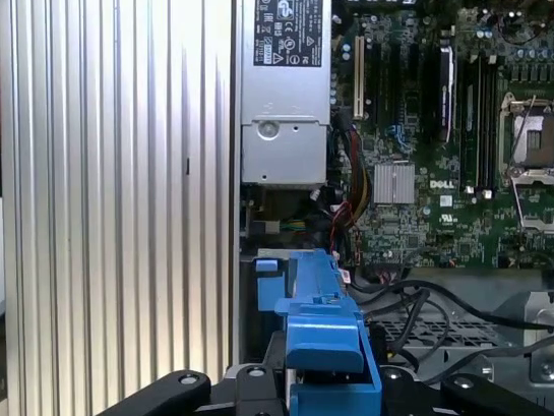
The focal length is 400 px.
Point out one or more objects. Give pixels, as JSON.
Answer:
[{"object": "loose black cables", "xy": [449, 296]}]

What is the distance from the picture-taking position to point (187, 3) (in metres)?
0.462

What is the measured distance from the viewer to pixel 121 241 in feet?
1.504

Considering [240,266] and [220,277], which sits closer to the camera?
[240,266]

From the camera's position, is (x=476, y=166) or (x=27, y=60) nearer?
(x=476, y=166)

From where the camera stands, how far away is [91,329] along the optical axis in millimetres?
455

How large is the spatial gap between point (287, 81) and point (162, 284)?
0.277 metres

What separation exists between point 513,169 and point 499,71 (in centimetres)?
10.8

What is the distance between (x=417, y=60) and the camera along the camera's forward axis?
44.1cm

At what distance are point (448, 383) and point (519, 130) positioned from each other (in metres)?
0.389

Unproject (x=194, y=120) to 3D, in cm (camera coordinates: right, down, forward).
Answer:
(-9.3, -9.9, 46.2)

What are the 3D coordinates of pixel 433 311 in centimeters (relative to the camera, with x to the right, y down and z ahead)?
(18.0, 11.9, 45.4)

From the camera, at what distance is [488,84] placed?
1.430 ft

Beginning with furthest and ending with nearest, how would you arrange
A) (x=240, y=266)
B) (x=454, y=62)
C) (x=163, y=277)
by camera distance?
(x=163, y=277)
(x=454, y=62)
(x=240, y=266)

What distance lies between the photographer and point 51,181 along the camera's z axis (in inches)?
18.27

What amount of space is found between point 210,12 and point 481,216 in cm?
38.1

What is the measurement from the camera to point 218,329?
45.7 cm

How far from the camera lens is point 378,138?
44.2cm
